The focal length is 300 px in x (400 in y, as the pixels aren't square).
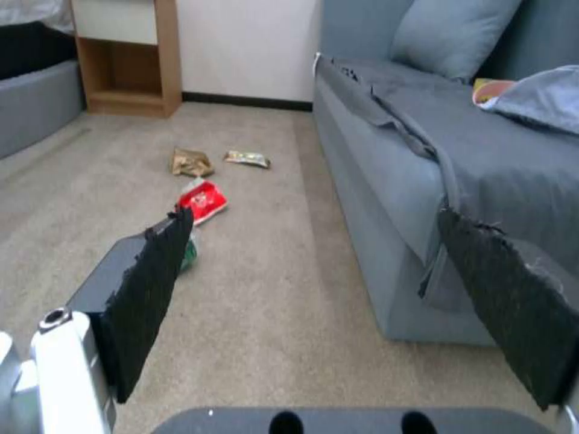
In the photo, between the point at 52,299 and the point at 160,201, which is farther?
the point at 160,201

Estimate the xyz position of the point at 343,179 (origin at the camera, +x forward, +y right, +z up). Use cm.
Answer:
(95.6, 17.3, 9.6)

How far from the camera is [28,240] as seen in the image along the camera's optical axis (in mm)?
737

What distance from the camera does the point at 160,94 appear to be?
1.587m

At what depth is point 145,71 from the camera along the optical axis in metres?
1.675

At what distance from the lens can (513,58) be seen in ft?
3.520

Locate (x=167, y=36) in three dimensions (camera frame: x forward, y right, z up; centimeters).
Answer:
(153.7, -64.4, 72.3)

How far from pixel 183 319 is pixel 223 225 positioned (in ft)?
0.983

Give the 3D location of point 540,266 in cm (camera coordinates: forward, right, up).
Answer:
(8.1, 6.9, -1.0)

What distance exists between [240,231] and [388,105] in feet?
1.542

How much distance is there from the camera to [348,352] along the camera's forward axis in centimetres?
59.3

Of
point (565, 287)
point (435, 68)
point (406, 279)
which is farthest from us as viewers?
point (435, 68)

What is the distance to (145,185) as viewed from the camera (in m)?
1.002

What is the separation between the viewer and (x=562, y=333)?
0.232 ft

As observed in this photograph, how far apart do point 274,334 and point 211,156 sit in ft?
2.594

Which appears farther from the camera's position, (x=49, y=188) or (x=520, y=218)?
(x=49, y=188)

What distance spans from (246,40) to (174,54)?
16.39 inches

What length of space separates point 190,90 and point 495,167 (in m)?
1.737

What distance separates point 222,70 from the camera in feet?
5.841

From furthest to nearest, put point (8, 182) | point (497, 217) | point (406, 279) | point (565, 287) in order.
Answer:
1. point (8, 182)
2. point (406, 279)
3. point (497, 217)
4. point (565, 287)

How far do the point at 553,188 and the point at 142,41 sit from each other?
5.227 ft

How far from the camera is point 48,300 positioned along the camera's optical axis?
0.609 metres

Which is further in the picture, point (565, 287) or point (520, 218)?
point (520, 218)
